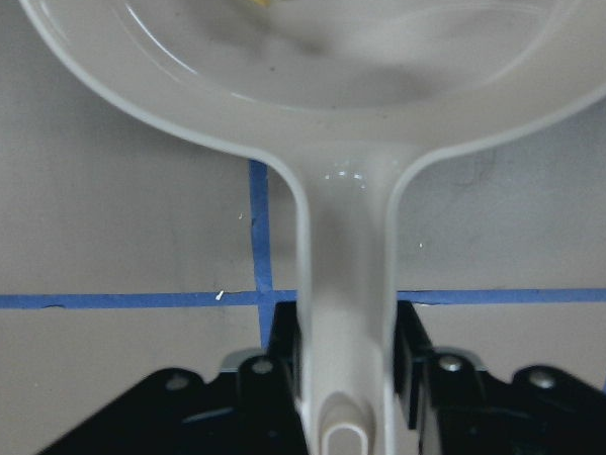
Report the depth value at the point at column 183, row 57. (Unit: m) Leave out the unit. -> 0.197
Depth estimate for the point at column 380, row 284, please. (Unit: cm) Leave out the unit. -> 15.1
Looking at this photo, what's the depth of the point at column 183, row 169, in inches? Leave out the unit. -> 10.0
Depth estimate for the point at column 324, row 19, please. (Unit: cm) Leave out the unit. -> 19.4
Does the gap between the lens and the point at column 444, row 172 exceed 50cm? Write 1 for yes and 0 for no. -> 0
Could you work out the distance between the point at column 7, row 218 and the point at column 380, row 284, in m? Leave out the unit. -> 0.220
